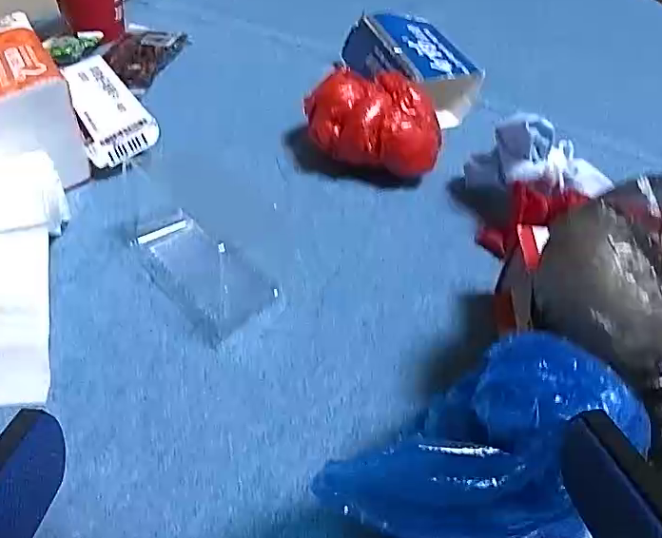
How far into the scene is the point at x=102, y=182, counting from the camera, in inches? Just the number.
12.6
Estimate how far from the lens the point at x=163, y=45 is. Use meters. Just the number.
0.414
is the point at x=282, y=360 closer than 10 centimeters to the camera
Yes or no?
No
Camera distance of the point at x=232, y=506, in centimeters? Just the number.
20.0
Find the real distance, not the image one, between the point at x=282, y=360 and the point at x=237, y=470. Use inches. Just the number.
2.1
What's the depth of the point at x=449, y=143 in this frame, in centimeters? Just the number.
35.7
